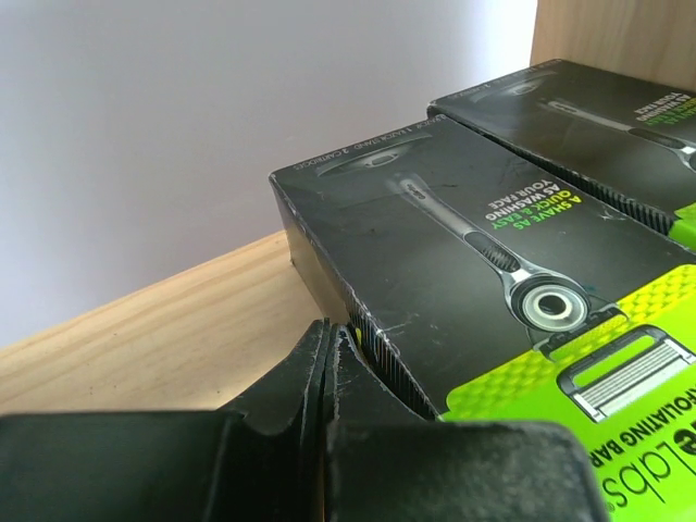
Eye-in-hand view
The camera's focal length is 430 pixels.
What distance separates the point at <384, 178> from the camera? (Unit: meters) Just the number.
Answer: 0.182
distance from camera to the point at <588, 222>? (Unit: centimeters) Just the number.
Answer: 14.5
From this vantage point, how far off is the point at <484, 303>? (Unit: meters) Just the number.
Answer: 0.124
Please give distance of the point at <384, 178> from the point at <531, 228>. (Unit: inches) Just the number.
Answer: 2.6
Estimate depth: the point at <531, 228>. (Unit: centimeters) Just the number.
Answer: 14.5
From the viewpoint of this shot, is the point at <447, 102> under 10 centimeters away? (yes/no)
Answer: No
